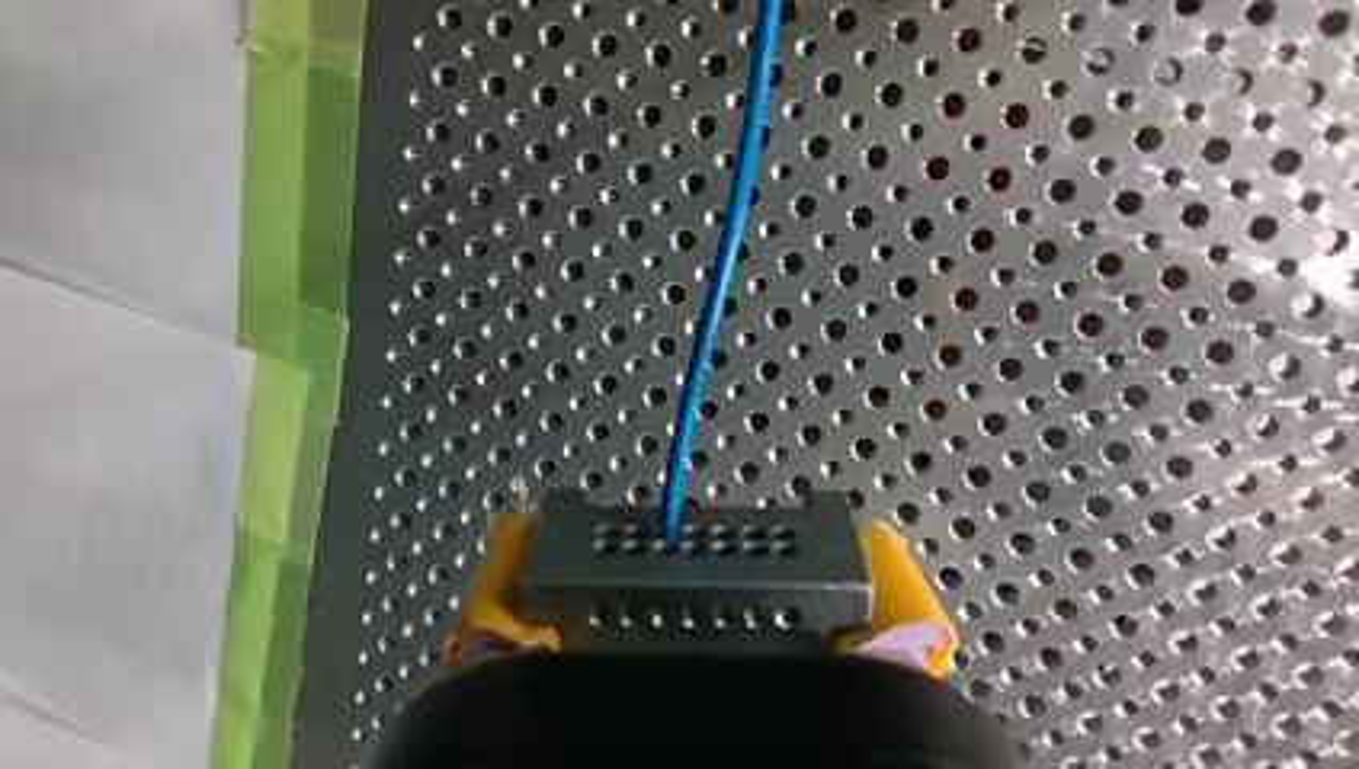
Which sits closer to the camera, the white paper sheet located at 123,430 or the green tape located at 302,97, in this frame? the green tape
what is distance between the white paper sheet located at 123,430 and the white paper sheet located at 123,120 13.9 cm
